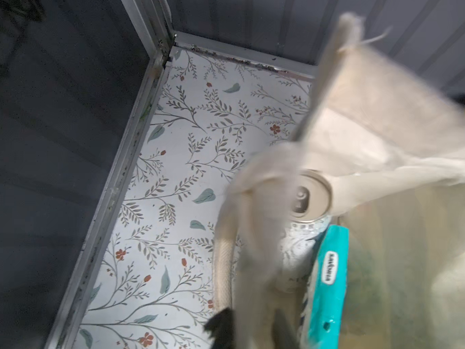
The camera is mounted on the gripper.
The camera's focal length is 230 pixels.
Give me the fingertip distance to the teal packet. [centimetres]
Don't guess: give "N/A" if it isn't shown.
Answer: Roughly 10.4 cm.
